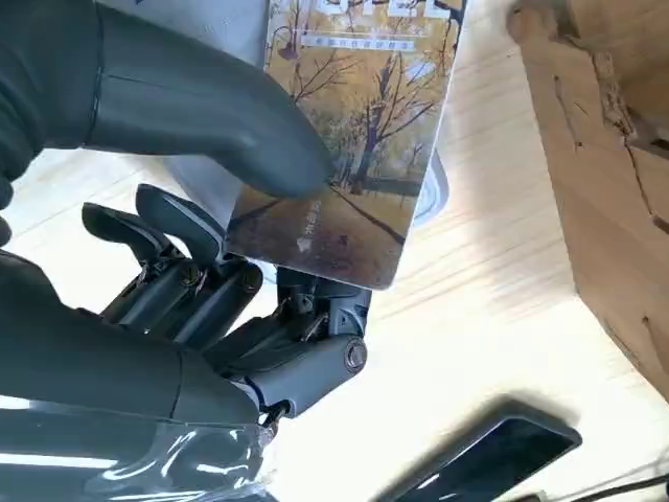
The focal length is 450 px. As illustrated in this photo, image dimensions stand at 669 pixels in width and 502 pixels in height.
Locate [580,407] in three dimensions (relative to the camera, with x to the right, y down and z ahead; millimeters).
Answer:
(173, 110, 319)

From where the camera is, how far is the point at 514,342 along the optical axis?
27.5 centimetres

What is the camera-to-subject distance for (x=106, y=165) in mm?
195

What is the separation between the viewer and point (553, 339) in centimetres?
27.7

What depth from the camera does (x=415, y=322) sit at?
10.16 inches

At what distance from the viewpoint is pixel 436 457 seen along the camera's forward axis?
1.085 feet

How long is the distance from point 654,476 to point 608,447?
7.5 cm

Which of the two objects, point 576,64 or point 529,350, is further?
point 529,350

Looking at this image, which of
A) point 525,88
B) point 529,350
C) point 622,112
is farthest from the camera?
point 529,350

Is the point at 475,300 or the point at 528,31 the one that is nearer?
the point at 528,31

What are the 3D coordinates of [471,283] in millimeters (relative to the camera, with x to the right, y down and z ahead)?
(74, 18, 246)

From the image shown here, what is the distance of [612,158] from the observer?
0.490 ft

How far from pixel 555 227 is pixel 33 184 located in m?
0.249

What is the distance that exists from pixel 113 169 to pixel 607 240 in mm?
209

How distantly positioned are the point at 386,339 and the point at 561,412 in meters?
0.154

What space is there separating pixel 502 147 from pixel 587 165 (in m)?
0.042

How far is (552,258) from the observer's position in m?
0.241

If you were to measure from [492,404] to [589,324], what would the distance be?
8.2 centimetres

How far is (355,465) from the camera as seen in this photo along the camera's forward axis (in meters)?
0.329

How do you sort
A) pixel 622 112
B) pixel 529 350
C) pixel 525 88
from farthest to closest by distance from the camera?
pixel 529 350
pixel 525 88
pixel 622 112

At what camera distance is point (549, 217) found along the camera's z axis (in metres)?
0.226

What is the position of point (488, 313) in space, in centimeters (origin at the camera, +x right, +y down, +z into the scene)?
(8.8, 3.5, 25.9)
